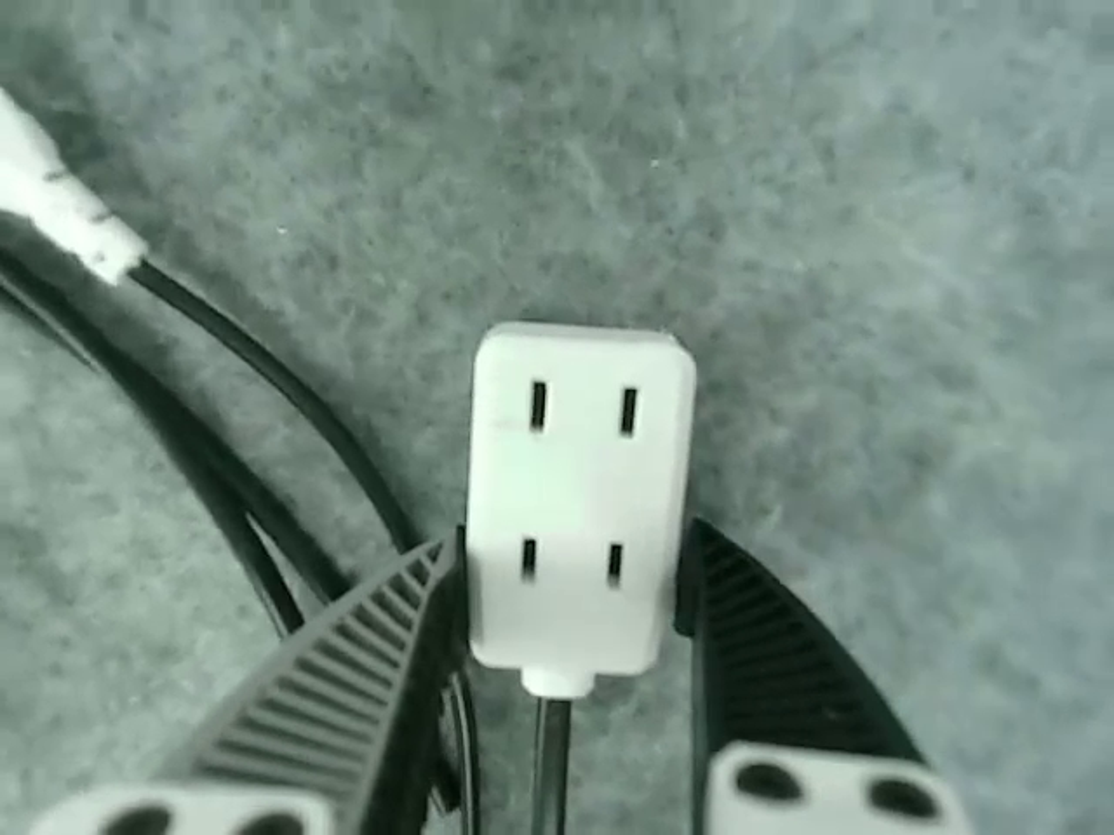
(1) what is distance of the outlet socket to the camera
Measure in cm.
Solution: 10.7
(2) How wide should I open the fingers to get around the outlet socket? Measure in cm.
Solution: 3.0
(3) The length of the outlet socket is what? Measure in cm.
Solution: 5.4
(4) How far would I have to move to get from the outlet socket located at x=578, y=507 to the grey bench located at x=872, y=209 in a straight line? Measure in cm.
Solution: 6.1
